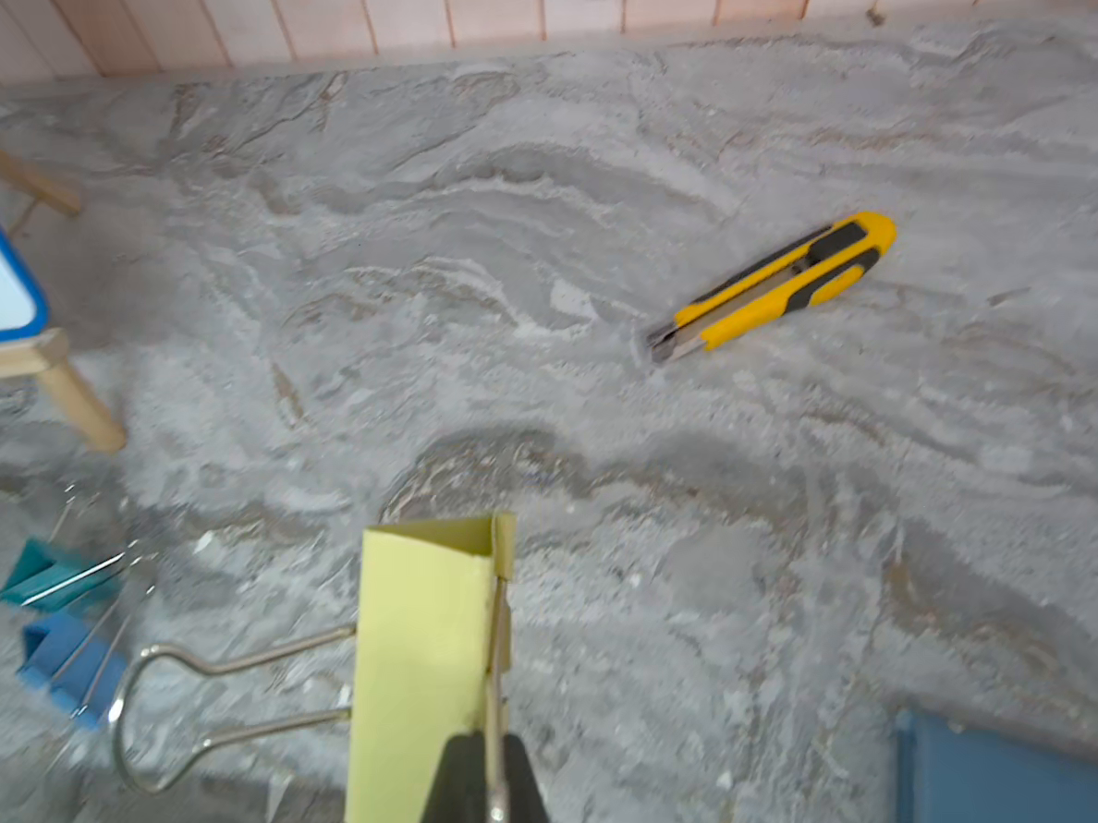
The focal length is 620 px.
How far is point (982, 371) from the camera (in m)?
0.329
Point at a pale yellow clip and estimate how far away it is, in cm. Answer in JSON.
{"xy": [422, 683], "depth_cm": 10.7}
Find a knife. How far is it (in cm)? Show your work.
Pixel: (778, 285)
Edge pixels: (649, 355), (895, 226)
Apparent span = √((895 - 649)² + (355 - 226)²) = 278 px
Real span ≈ 15.6 cm
Depth = focal length × real span / apparent span = 620 × 15.6 / 278 = 34.8 cm
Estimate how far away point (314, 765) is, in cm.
30.1
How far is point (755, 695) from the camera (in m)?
0.284
